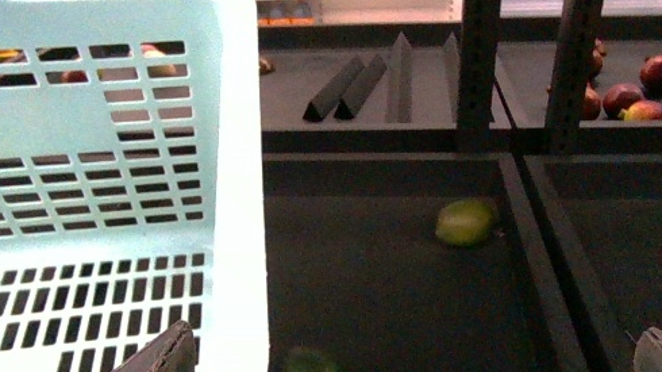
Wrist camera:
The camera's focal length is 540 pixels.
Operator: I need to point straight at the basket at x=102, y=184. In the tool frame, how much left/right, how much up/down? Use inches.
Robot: Left: 7.9 inches and down: 3.8 inches
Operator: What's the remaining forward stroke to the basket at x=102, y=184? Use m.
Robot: 0.269 metres
